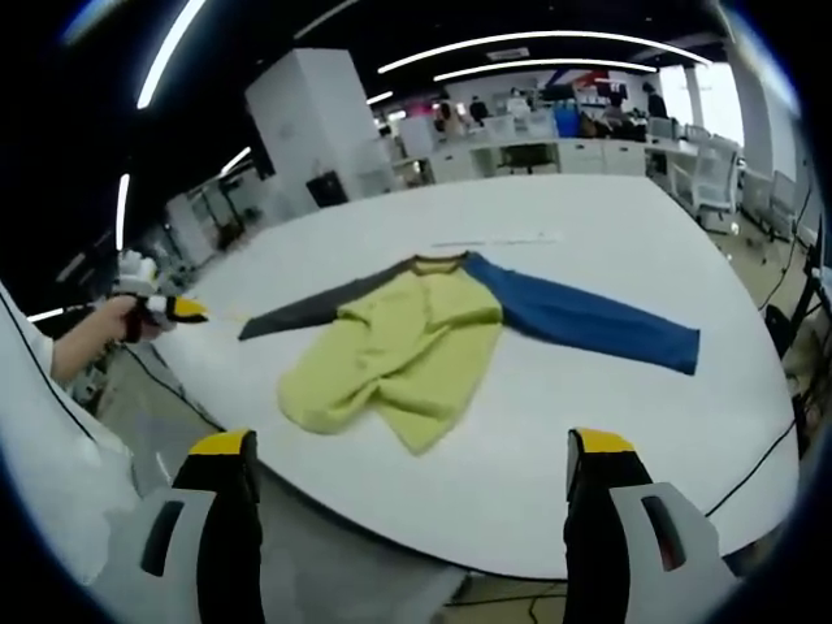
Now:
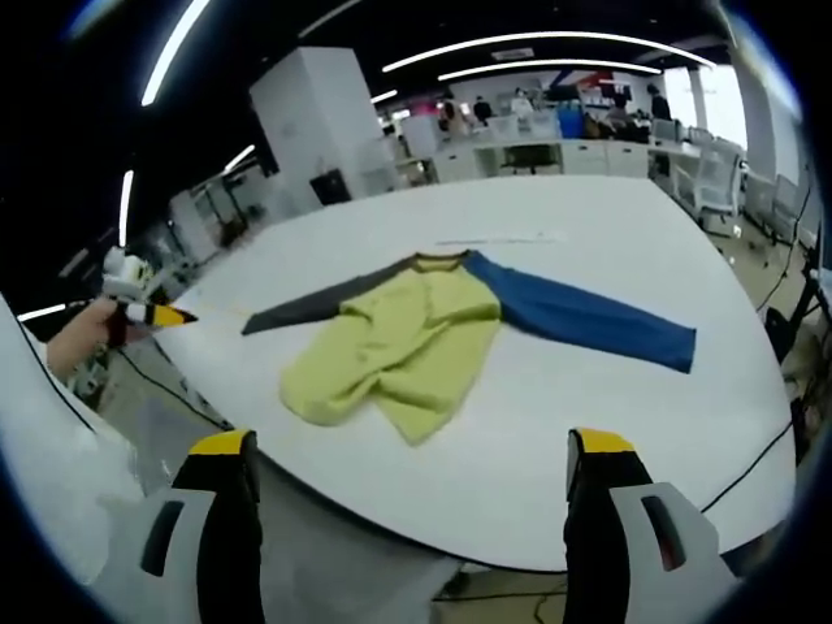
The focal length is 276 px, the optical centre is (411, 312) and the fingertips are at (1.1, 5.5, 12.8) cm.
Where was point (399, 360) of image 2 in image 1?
[399, 366]
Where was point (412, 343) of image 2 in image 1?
[413, 349]
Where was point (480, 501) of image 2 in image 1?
[484, 509]
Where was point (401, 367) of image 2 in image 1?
[401, 373]
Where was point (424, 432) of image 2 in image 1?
[426, 440]
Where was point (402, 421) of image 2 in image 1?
[404, 430]
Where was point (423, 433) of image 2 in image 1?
[426, 441]
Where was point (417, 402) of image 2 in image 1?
[419, 409]
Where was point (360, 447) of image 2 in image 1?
[361, 456]
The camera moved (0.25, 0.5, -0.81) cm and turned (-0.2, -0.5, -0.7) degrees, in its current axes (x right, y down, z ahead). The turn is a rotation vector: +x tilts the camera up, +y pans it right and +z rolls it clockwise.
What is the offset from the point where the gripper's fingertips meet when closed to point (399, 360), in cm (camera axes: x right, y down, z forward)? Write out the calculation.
Match in image 1: (399, 366)
Lens distortion: small
Corrected for the turn = (399, 366) rotated by (0.2, 0.5, 0.7) degrees = (401, 365)
Parallax in y = 365 - 360 = 5 px, too small to triangulate
Depth by eye ≈ 37.3 cm
Right of the camera = (x - centre x) × depth / focal length = (399 - 411) × 37.3 / 276 = -1.6 cm
Down from the camera = (y - centre y) × depth / focal length = (360 - 312) × 37.3 / 276 = 6.5 cm
From the fingertips = (right, down, depth) - fingertips = (-1.6, 6.5, 37.3) - (1.1, 5.5, 12.8) = (-2.7, 1.0, 24.5) cm
Between the fingers? no
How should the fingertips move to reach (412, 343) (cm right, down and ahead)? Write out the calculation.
Match in image 1: (413, 349)
Lens distortion: small
Corrected for the turn = (413, 349) rotated by (0.2, 0.5, 0.7) degrees = (415, 348)
Parallax in y = 348 - 343 = 5 px, too small to triangulate
Depth by eye ≈ 38.5 cm
Right of the camera = (x - centre x) × depth / focal length = (412 - 411) × 38.5 / 276 = 0.1 cm
Down from the camera = (y - centre y) × depth / focal length = (343 - 312) × 38.5 / 276 = 4.3 cm
From the fingertips = (right, down, depth) - fingertips = (0.1, 4.3, 38.5) - (1.1, 5.5, 12.8) = (-1.0, -1.2, 25.7) cm
Between the fingers? no
